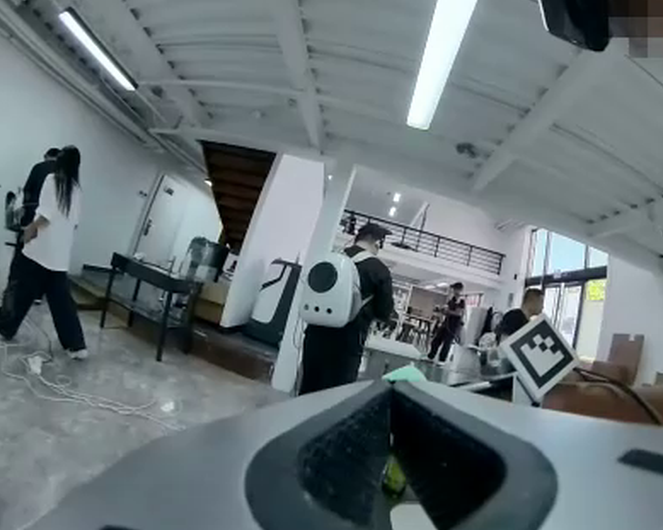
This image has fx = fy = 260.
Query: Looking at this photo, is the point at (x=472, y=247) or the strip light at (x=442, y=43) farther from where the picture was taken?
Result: point at (x=472, y=247)
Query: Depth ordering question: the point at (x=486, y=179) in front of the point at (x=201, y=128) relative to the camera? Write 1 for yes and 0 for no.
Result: 1
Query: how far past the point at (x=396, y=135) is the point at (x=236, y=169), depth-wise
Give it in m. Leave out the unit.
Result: 1.27
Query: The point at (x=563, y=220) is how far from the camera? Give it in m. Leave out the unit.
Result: 2.48
